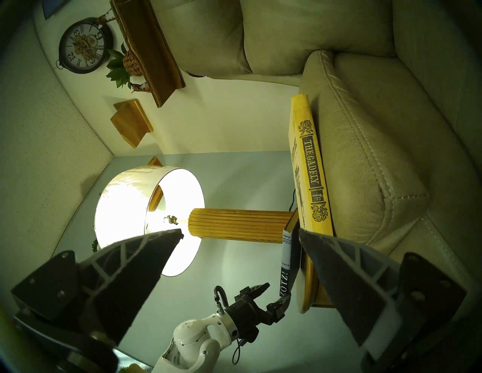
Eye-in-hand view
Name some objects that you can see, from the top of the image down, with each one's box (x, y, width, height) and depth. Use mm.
- green potted plant: [106, 43, 40, 48], 890 mm
- yellow book: [288, 94, 45, 141], 211 mm
- wooden wall shelf: [111, 99, 43, 49], 1314 mm
- wooden wall shelf: [148, 156, 15, 56], 1402 mm
- table lamp: [94, 157, 199, 119], 686 mm

